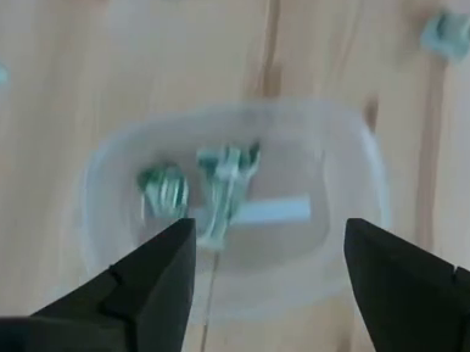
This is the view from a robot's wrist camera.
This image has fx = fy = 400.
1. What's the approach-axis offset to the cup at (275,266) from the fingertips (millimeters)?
102 mm
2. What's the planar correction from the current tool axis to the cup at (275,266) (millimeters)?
right by 8 mm; down by 77 mm
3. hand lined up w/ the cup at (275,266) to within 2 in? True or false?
false
